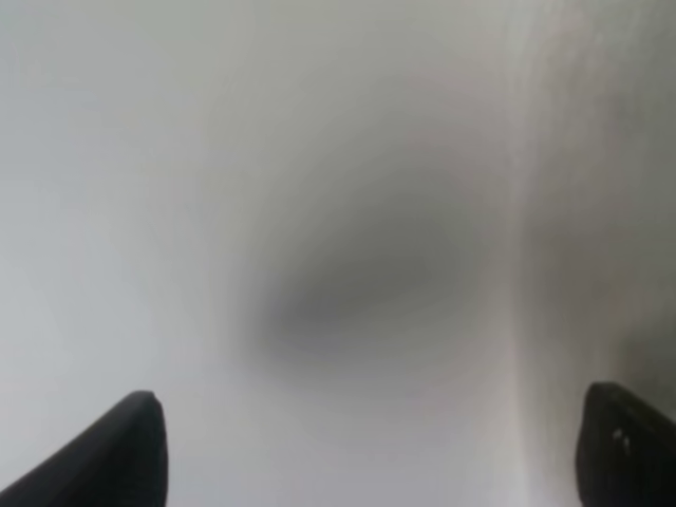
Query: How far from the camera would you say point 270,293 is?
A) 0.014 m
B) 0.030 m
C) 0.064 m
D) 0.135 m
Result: D
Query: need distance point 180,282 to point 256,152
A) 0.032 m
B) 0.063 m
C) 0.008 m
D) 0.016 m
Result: A
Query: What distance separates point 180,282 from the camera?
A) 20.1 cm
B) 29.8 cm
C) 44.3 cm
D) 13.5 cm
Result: D
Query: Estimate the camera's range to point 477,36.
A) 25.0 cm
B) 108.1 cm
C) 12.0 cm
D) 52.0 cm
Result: C
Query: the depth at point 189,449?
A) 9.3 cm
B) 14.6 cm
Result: B
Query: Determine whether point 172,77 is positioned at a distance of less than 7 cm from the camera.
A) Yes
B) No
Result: B
